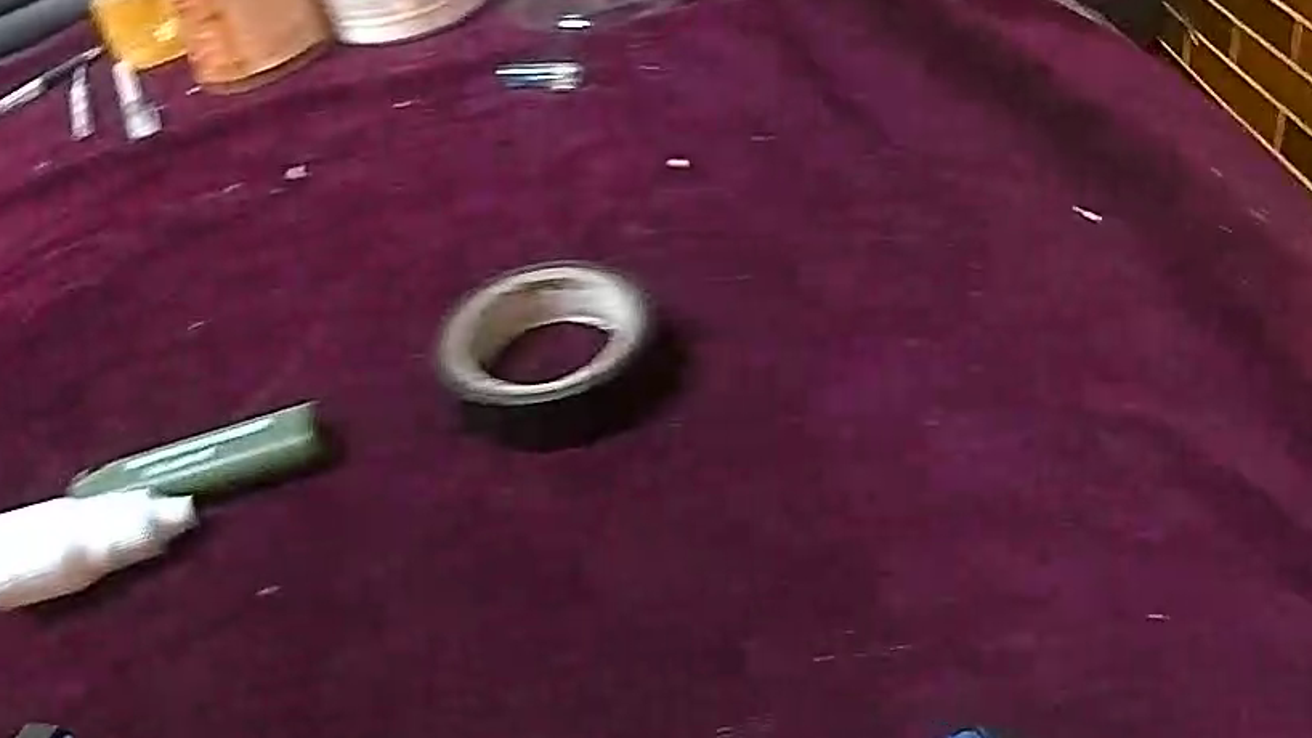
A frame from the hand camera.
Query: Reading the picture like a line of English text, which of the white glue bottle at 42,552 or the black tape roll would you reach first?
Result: The white glue bottle.
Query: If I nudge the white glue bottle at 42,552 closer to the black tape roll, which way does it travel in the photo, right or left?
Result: Right.
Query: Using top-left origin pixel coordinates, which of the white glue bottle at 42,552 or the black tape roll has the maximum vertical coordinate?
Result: The white glue bottle.
